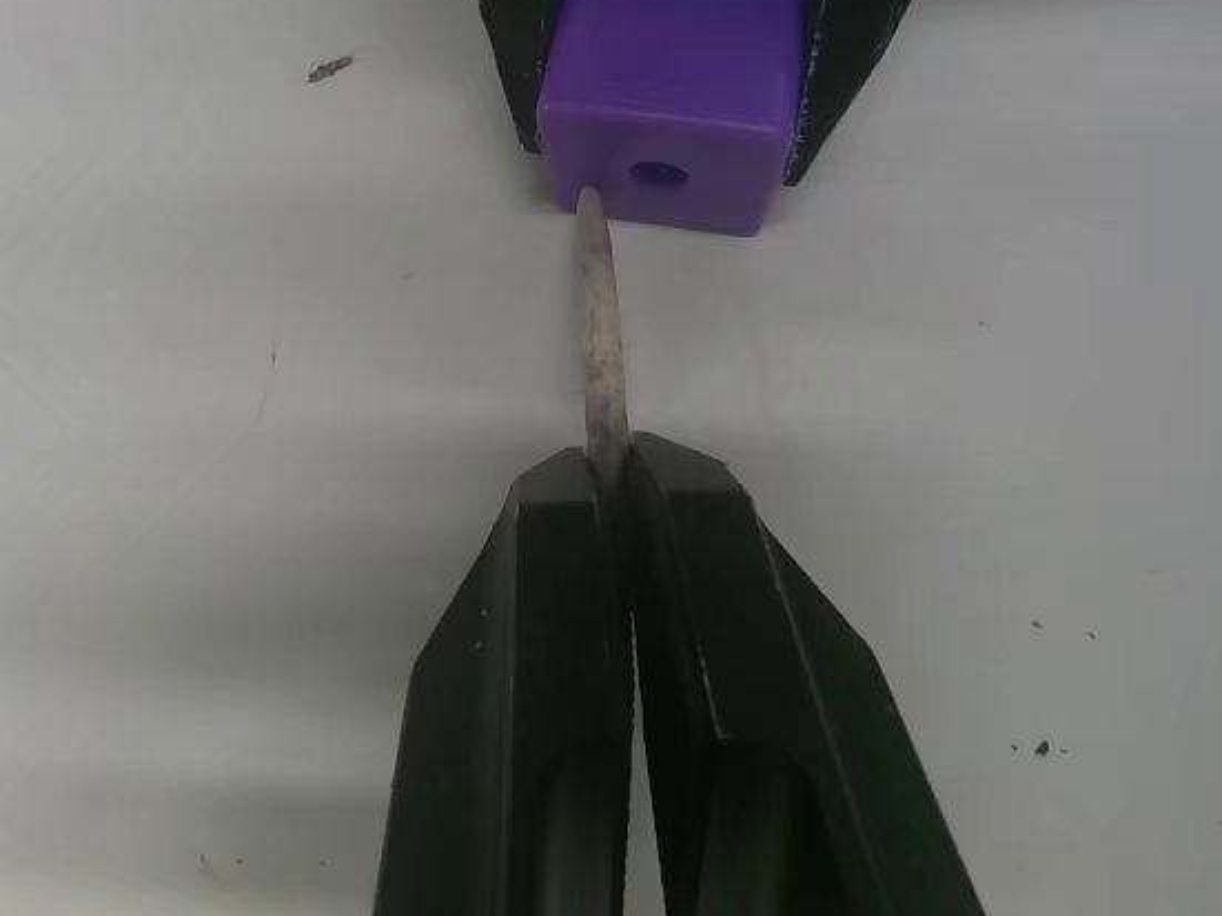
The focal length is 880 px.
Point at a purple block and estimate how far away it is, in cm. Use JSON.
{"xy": [668, 105], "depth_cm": 9.7}
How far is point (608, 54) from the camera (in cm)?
10.0
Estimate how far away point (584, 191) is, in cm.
11.4
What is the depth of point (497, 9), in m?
0.10
